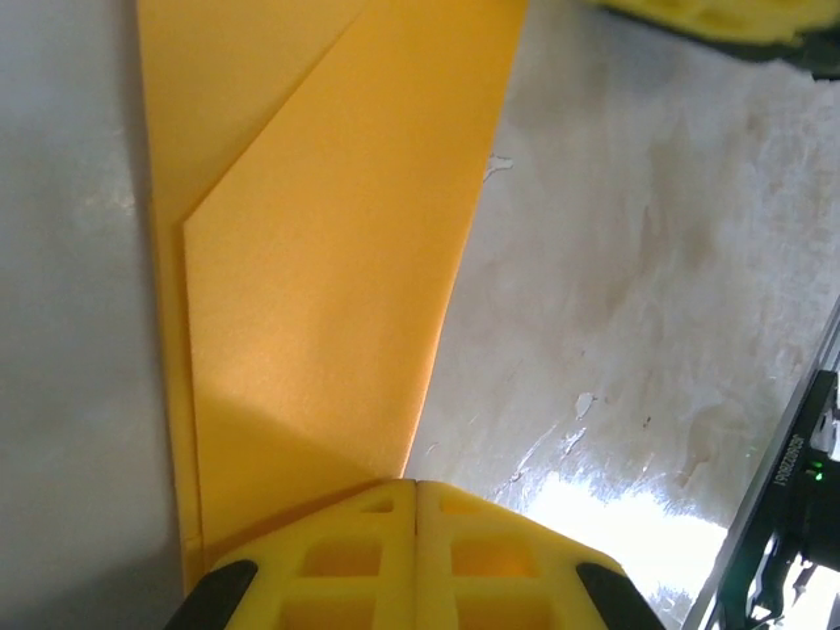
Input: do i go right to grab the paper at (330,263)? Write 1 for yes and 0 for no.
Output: 0
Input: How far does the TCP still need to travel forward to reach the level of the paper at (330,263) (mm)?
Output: 8mm
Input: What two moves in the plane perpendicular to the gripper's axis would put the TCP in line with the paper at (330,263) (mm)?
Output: 14mm to the left, then 44mm up
